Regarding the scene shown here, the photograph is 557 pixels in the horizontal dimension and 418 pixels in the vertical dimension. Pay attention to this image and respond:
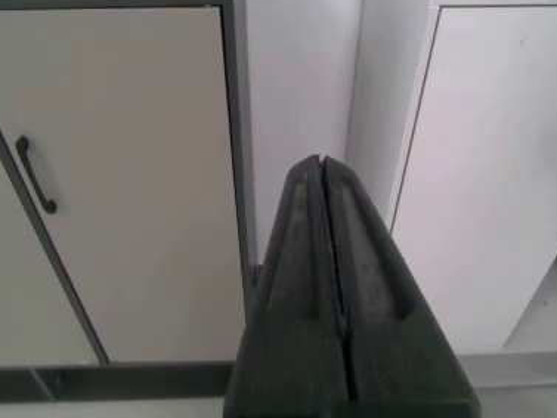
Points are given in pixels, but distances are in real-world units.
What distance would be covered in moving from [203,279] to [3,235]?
0.191 meters

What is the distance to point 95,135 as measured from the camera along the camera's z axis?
1.211ft

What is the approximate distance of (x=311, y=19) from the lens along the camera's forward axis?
529 mm

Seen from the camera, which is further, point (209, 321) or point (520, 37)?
point (209, 321)

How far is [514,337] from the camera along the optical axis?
661 millimetres

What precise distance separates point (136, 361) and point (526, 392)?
569 millimetres

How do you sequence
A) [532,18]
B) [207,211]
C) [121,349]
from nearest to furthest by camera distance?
[532,18], [207,211], [121,349]

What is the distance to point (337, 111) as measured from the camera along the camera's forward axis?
0.608m

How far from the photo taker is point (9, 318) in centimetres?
53.4

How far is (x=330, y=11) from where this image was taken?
0.521 metres

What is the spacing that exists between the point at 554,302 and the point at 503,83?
0.464 meters

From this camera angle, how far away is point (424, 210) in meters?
0.443

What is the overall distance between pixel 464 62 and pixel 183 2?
0.199 m

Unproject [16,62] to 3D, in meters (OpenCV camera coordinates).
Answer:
(-0.181, -0.101, 0.327)

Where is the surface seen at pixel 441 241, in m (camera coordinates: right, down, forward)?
(0.160, 0.032, 0.476)

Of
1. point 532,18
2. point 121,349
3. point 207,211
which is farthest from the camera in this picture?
point 121,349

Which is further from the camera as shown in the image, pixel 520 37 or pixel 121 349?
pixel 121 349

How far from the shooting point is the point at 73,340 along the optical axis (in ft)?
1.868

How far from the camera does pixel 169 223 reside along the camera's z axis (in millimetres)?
437

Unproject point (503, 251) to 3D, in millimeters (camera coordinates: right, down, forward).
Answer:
(231, 44, 492)

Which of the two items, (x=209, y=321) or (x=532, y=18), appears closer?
(x=532, y=18)

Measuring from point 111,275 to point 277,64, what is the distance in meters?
0.301

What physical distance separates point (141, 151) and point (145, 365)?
1.152 ft
